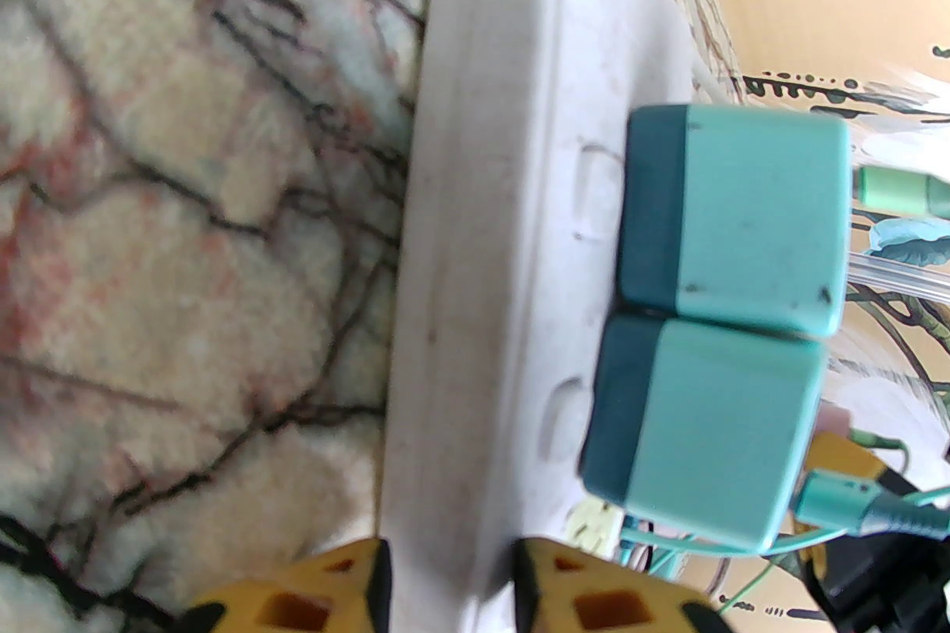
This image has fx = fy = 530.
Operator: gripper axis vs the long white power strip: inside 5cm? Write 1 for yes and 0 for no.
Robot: 0
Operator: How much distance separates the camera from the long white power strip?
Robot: 7.2cm.
